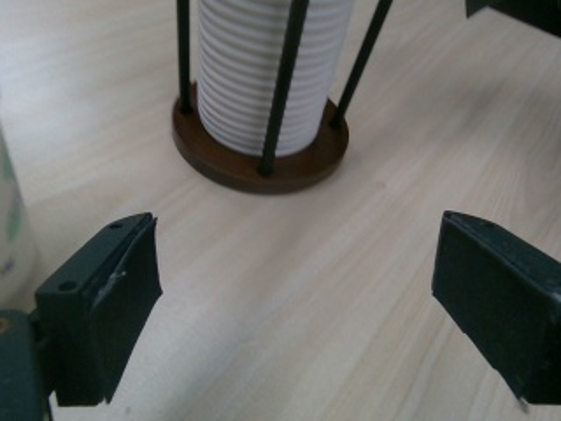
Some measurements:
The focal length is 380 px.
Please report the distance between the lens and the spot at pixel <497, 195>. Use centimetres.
25.0 cm.
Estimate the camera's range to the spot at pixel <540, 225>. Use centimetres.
24.0 cm.
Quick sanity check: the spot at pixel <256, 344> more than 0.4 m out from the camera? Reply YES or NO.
NO.
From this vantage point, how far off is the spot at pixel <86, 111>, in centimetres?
21.9 cm.
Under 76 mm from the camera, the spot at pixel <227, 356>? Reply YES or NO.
NO.
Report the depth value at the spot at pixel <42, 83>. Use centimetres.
22.7 cm.
